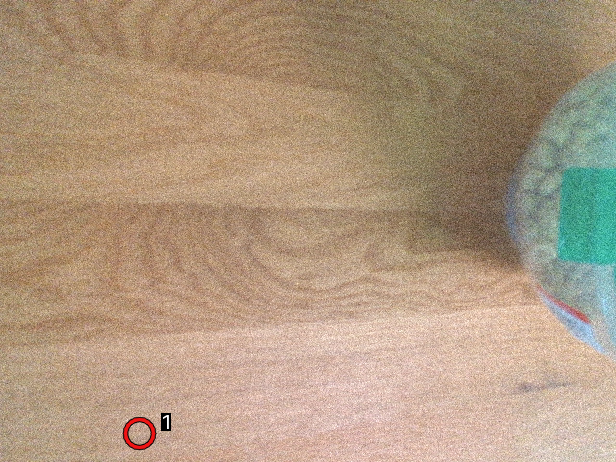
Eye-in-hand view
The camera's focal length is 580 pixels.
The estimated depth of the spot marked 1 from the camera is 244 millimeters.
